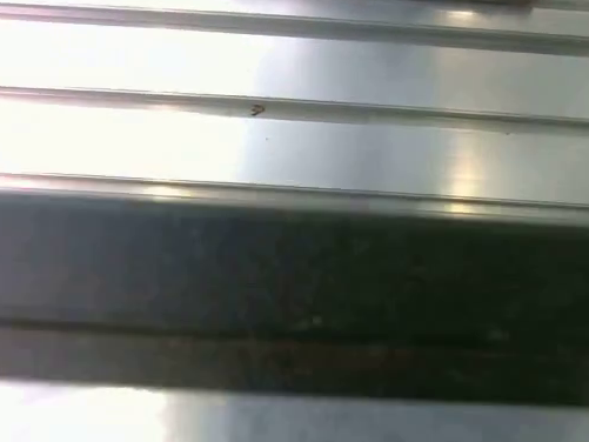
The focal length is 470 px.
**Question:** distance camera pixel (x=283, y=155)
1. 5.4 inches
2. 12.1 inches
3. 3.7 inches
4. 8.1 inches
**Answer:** 4

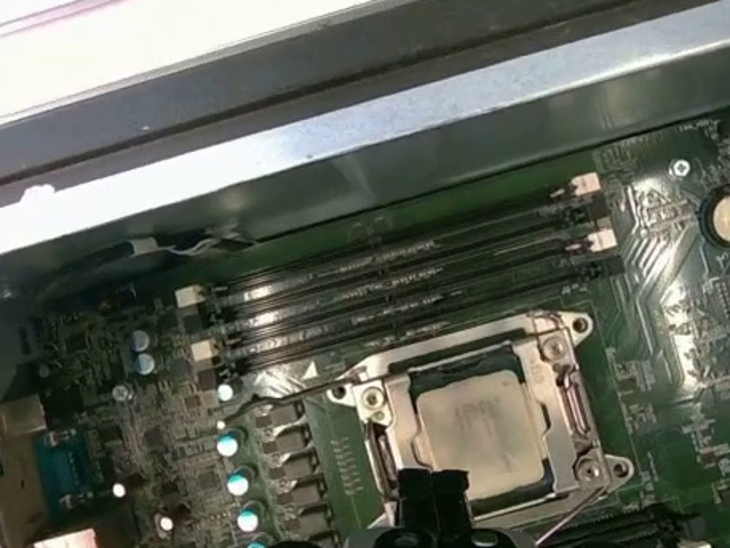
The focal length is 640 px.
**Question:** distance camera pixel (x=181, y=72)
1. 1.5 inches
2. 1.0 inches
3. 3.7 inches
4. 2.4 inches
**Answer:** 3

